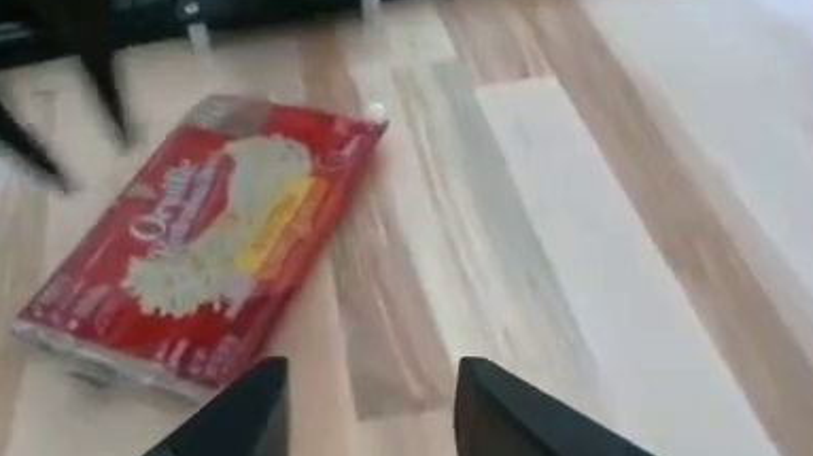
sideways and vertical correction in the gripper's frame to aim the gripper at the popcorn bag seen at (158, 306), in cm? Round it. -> left by 7 centimetres, then down by 6 centimetres
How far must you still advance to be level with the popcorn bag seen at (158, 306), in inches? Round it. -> 6 inches
